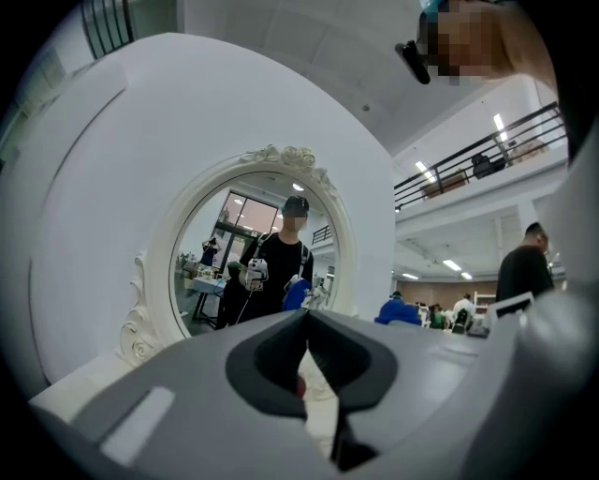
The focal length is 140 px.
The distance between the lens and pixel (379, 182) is 59.2 cm.
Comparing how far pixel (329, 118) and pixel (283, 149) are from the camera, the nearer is pixel (283, 149).
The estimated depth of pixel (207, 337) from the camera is 6.0 cm.
